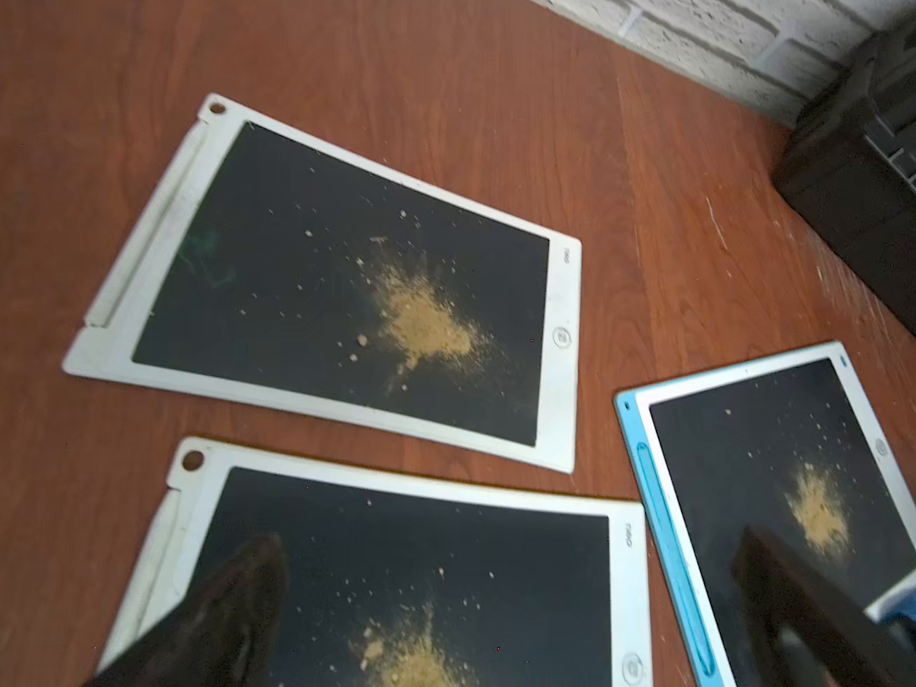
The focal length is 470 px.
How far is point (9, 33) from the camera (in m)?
0.242
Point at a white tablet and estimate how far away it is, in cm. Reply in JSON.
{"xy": [405, 544], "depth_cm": 22.8}
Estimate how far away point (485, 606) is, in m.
0.233
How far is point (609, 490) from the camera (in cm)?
28.7
